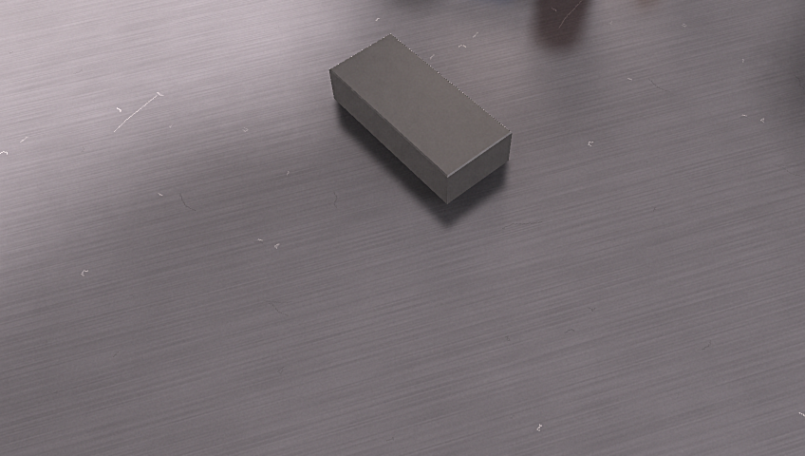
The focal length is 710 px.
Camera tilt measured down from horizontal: 57 degrees
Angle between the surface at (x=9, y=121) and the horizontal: 0 degrees
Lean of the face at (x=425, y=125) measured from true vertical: 90 degrees
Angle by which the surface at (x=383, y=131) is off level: 90 degrees
